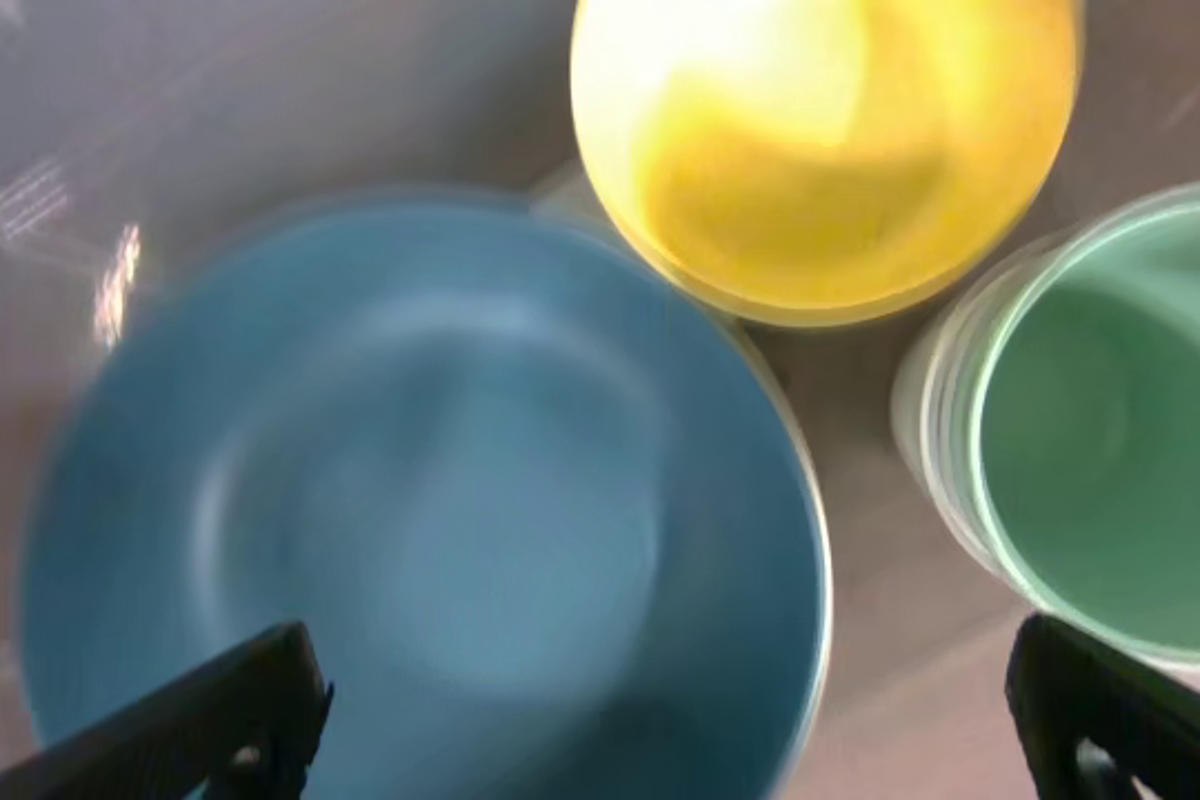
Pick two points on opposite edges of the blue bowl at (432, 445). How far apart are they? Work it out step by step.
Physical span ~ 19.7 cm
Edges: (43, 494), (817, 499)
Apparent span = sqrt((817 - 43)**2 + (499 - 494)**2) = 774 px
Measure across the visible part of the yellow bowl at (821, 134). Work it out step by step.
Physical span ~ 11.6 cm
Edges: (585, 163), (1050, 163)
Apparent span = 1050 - 585 = 465 px
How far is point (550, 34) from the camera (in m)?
0.244
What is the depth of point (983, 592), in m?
0.240
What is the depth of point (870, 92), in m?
0.222
